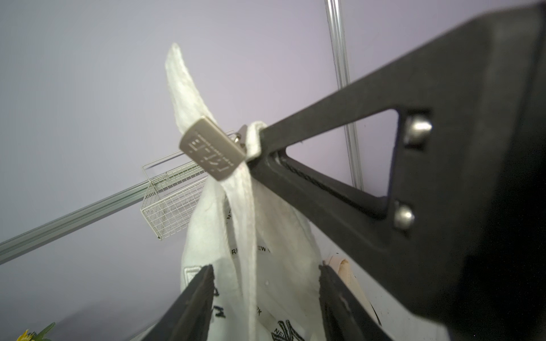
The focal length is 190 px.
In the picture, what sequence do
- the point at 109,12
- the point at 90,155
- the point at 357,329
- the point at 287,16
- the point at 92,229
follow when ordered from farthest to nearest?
the point at 287,16, the point at 92,229, the point at 90,155, the point at 109,12, the point at 357,329

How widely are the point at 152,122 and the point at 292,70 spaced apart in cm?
43.8

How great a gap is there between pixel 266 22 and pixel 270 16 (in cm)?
1.9

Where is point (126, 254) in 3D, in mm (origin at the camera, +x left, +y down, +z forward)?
(408, 233, 550)

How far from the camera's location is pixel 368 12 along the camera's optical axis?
545 mm

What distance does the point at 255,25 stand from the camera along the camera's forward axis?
54.2 cm

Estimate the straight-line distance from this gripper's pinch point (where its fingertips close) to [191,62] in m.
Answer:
0.548

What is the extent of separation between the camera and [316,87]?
0.669m

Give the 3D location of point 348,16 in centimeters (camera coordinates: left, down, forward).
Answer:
(-25.2, -44.5, 59.9)

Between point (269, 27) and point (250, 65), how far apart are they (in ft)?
0.386

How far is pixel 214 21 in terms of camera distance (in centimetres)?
50.0

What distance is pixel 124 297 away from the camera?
0.575m

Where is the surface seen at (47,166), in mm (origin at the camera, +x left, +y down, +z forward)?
(506, -3, 437)

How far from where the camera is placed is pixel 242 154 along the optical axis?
0.230 ft

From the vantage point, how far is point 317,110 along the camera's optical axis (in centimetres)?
6.2

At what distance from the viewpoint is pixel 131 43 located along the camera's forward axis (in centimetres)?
44.4

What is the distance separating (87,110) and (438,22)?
818 millimetres

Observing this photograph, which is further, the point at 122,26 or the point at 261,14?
the point at 261,14

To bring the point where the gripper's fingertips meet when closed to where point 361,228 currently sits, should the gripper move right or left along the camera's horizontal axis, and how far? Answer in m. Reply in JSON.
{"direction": "right", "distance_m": 0.030}

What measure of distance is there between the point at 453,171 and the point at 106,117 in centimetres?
60.7

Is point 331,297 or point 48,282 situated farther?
point 48,282

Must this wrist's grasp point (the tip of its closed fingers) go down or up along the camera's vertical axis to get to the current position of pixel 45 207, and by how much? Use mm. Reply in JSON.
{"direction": "down", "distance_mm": 36}

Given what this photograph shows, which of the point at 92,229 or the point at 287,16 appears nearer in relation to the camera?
the point at 92,229

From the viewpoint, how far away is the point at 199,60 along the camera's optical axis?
1.658ft

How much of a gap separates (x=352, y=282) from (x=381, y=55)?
1.909ft

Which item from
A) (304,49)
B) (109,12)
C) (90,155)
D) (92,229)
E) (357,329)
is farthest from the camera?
(304,49)

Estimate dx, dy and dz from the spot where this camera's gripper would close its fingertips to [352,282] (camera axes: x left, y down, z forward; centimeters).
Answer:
(-18.9, 18.9, 33.5)
